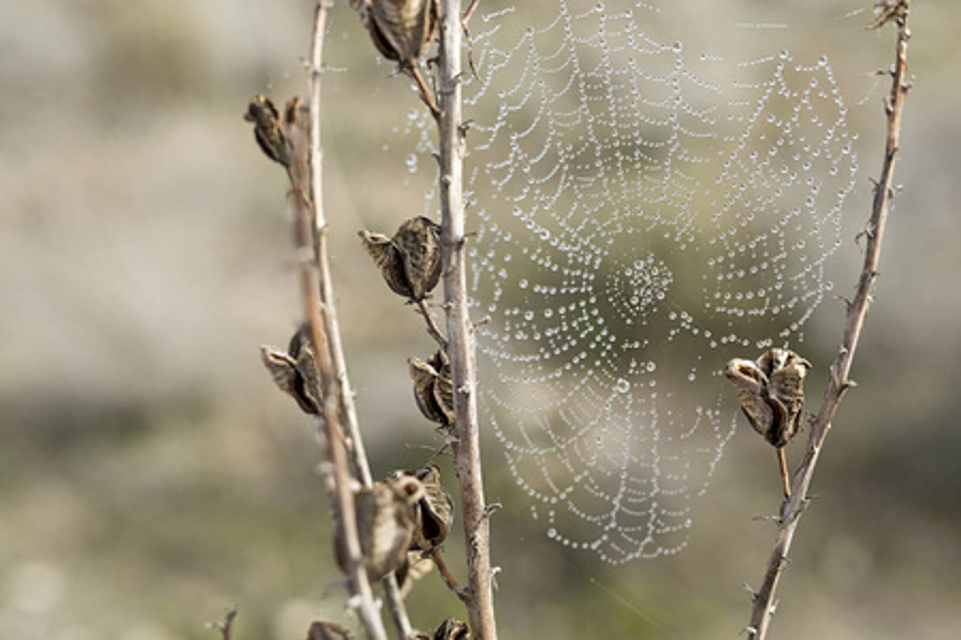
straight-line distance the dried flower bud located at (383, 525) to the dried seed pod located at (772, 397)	68 millimetres.
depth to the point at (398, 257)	241 millimetres.
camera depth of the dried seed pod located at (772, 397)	244 millimetres.
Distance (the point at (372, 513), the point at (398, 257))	49 millimetres.
